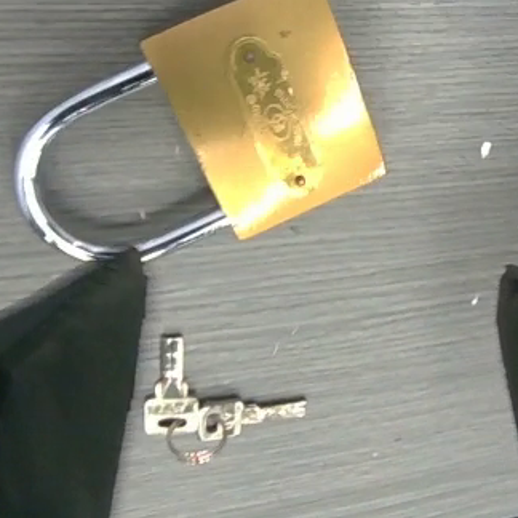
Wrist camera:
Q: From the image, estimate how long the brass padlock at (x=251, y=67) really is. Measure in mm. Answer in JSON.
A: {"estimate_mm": 100}
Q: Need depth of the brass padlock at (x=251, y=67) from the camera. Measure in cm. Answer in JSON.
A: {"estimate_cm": 18.5}
